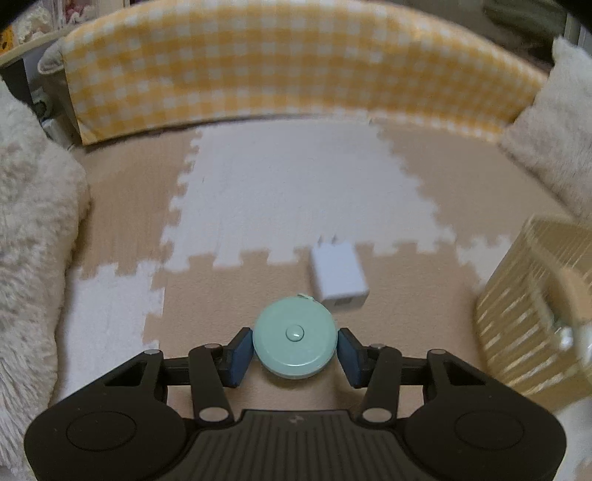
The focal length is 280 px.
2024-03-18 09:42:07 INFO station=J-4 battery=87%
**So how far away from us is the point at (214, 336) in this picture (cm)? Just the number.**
19.0

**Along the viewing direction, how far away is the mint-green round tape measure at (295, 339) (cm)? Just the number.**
14.3

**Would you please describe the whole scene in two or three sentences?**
A black gripper holds a round, mint-green object with a small button in its center, above a floor of interlocking beige and white foam tiles. A small white block-like item lies just beyond it, and a cream slatted basket stands on the right. Yellow and white gingham fabric runs along the back, with fluffy pale cushions or fabric at the left and upper right.

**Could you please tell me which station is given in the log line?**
The station given in the log line is J-4.

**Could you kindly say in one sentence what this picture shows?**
The picture shows a black two-fingered gripper at a round mint-green object over beige and white foam tiles, with a small white item, a slatted basket and yellow gingham fabric nearby.

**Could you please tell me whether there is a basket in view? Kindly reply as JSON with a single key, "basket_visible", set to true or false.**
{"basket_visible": true}

